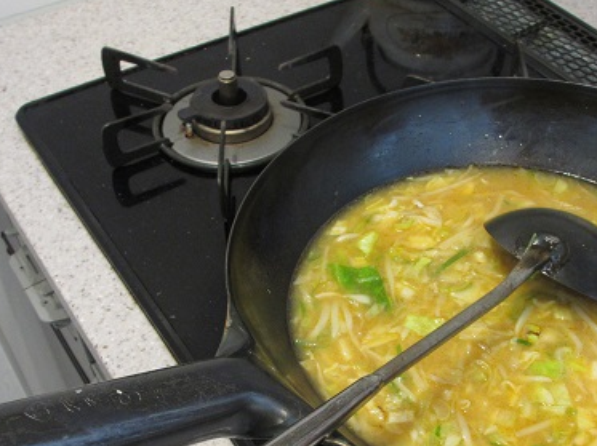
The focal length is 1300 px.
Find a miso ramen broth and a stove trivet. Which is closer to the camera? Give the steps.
Miso ramen broth: at (524, 352), depth ≈ 76.9 cm
Stove trivet: at (212, 112), depth ≈ 89.1 cm
Compare the depths: 76.9 < 89.1
Answer: miso ramen broth
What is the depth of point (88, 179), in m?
0.882
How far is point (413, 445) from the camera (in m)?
0.719
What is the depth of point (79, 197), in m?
0.867
